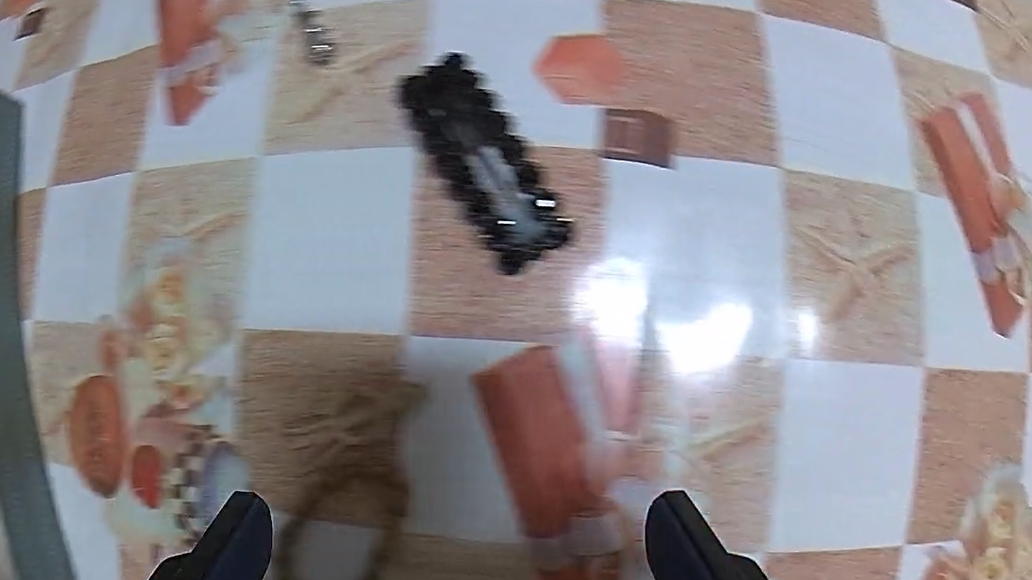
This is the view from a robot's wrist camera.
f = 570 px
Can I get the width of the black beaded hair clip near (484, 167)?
Approx. 2.9 cm
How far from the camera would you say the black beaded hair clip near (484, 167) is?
Approx. 18.0 cm
